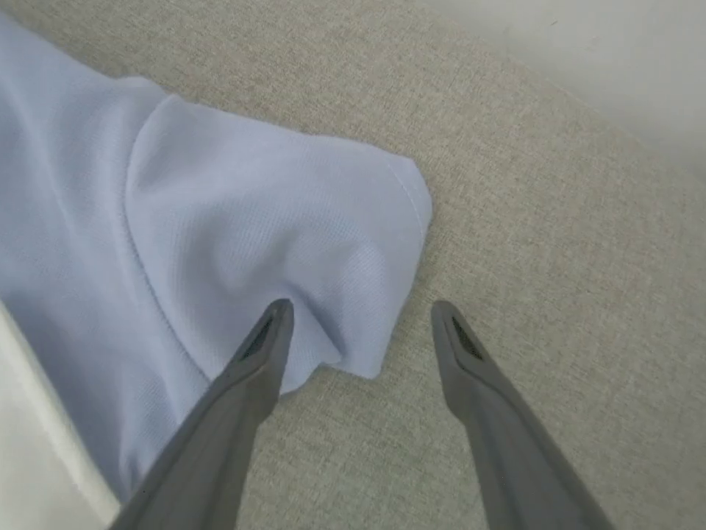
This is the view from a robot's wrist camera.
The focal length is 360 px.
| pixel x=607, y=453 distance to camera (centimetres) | 11.0 |
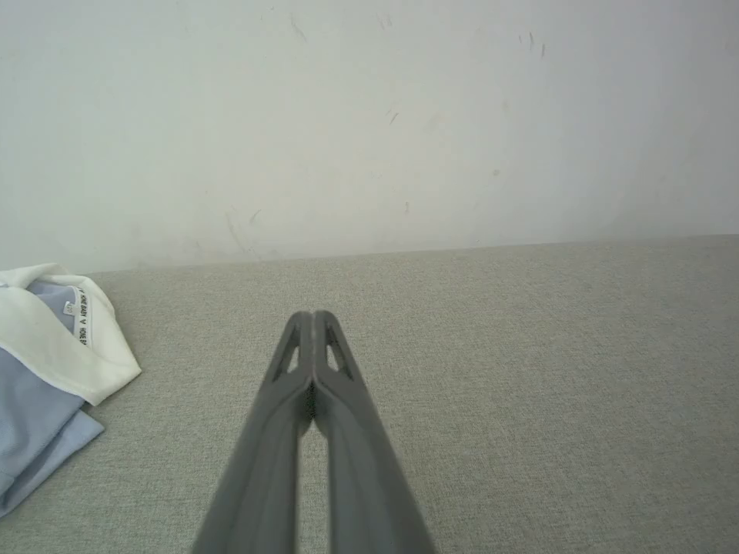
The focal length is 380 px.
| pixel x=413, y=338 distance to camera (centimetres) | 30.4 |
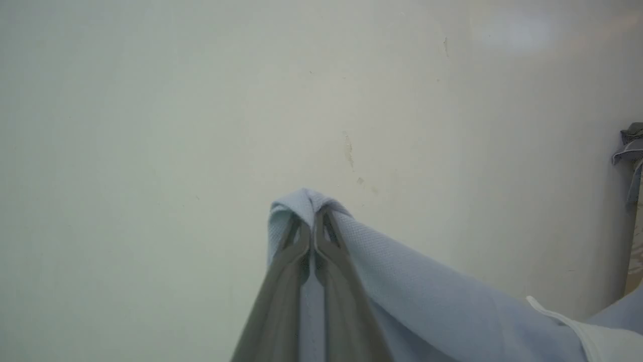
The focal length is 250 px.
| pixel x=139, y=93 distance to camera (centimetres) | 47.1 |
